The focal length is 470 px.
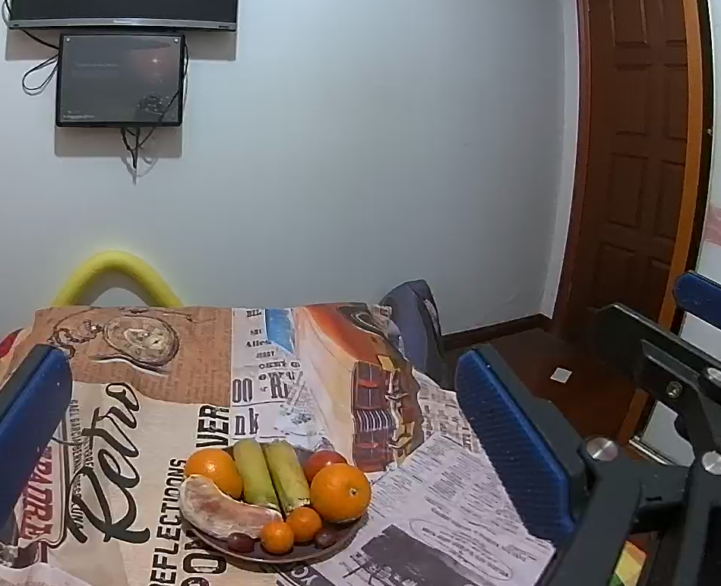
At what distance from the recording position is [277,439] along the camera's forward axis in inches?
23.17

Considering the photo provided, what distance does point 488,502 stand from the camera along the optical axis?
0.505 m

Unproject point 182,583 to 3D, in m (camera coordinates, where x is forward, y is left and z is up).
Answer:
(0.344, 0.141, -0.272)

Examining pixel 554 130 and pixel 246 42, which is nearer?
pixel 246 42

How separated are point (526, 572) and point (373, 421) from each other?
314mm

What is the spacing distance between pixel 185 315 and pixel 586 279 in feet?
6.594

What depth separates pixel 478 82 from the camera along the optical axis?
1.804 m

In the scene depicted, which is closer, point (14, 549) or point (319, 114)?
point (14, 549)

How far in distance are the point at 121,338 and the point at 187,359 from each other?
4.35 inches

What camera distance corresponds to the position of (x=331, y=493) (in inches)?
17.09

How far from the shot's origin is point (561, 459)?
0.081 m

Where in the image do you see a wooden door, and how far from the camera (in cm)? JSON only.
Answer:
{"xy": [637, 135], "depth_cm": 179.3}

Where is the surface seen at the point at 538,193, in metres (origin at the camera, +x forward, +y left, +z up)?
(2.183, -0.901, 0.455)

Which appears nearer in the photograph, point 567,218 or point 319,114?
point 319,114

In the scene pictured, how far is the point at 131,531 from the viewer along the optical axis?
15.13 inches

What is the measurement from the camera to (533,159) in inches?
82.66

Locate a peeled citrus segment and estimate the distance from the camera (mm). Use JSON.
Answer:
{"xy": [222, 511], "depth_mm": 404}

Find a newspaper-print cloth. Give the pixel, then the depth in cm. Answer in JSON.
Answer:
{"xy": [128, 485], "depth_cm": 44.4}

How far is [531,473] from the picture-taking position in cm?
8.8

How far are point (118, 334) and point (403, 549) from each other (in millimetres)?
537
